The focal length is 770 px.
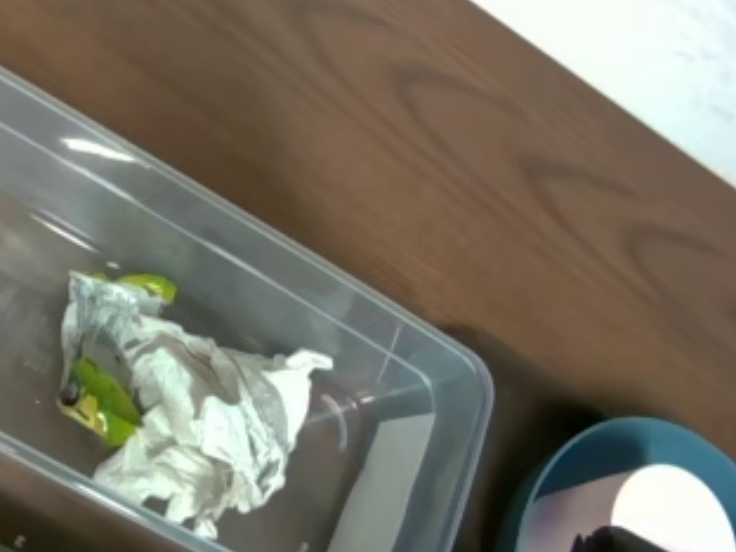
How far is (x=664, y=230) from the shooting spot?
0.610 metres

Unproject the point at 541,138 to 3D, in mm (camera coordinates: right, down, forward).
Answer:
(118, -97, 579)

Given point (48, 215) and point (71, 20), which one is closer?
point (48, 215)

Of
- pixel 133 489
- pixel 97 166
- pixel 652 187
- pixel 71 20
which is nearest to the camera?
pixel 97 166

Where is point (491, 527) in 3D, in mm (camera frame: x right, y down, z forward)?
(68, 144, 453)

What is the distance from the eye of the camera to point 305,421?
1.366ft

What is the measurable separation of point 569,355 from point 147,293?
0.286 m

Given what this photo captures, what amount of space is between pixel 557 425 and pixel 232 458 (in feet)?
0.800

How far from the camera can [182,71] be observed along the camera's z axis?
452 mm

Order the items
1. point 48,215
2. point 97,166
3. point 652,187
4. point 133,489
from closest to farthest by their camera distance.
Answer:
point 97,166
point 133,489
point 48,215
point 652,187

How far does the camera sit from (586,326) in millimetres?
541

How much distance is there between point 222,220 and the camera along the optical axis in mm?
327

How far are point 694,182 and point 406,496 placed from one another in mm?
401

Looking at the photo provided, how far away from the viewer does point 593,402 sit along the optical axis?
20.61 inches

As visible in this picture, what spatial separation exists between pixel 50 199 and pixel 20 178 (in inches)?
0.71

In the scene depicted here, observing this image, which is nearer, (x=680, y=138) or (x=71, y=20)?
(x=71, y=20)

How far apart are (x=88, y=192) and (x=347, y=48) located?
23.9 centimetres

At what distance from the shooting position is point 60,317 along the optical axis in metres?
0.366

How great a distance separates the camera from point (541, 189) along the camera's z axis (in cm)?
56.3

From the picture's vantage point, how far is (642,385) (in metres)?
0.549

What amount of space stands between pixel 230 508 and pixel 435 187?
24.8 cm

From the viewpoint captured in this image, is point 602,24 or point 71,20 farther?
point 602,24

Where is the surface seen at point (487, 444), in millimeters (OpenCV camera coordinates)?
(67, 100, 471)
